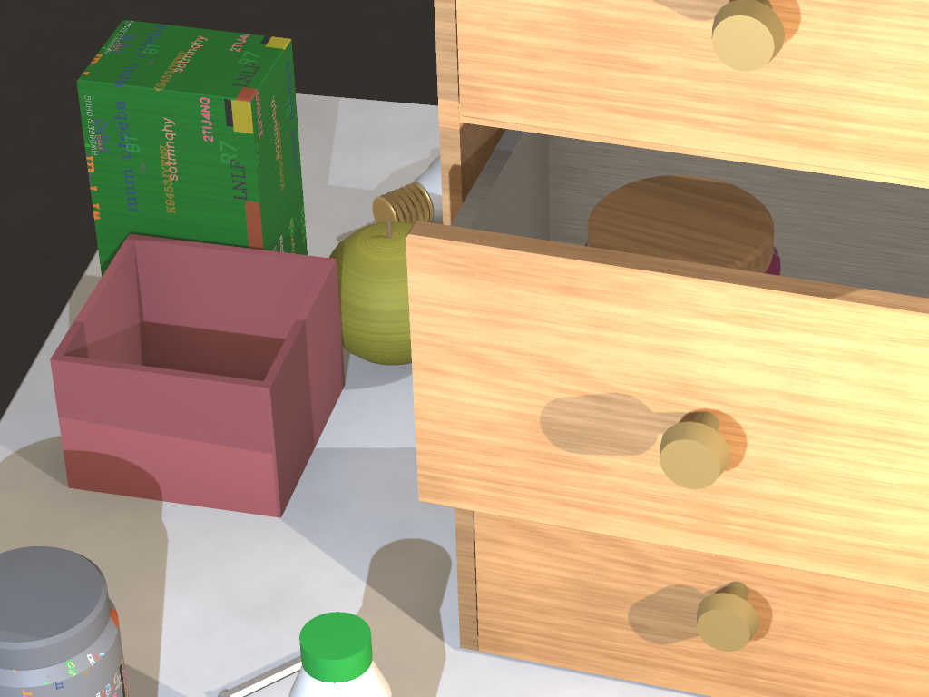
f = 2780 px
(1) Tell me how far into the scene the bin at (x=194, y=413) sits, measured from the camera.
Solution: Approx. 1.38 m
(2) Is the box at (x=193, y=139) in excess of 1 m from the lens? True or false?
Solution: True
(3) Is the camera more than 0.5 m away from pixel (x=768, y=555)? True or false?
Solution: True
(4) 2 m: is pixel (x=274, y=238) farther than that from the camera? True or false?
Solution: False
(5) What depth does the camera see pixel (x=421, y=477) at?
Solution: Approx. 1.16 m
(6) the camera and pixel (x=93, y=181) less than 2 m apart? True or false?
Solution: True
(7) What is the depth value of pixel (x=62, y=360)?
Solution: Approx. 1.38 m
